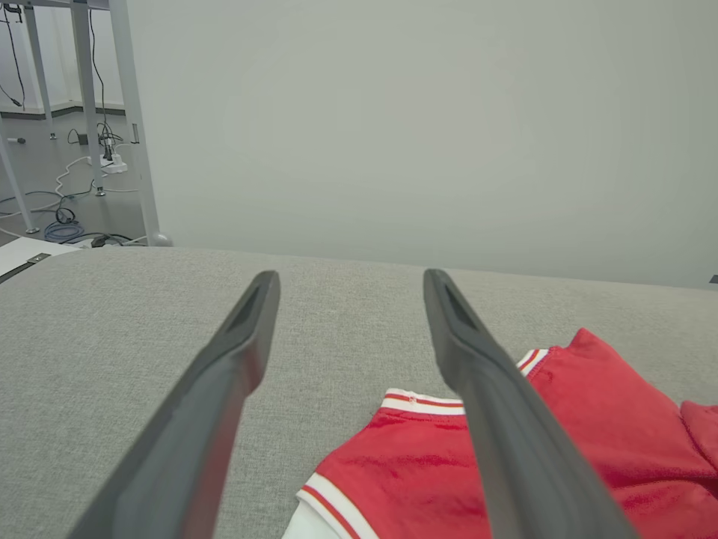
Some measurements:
How far apart are pixel column 541, row 152 and pixel column 409, row 344 in real space, point to point? Give it in cm. Answer: About 47.5 centimeters
Camera-to-pixel column 54, row 69 range? Give it in cm. Answer: About 212.7 centimeters
Which of these two is further from the camera: pixel column 8, row 77, pixel column 669, row 87? Answer: Pixel column 8, row 77
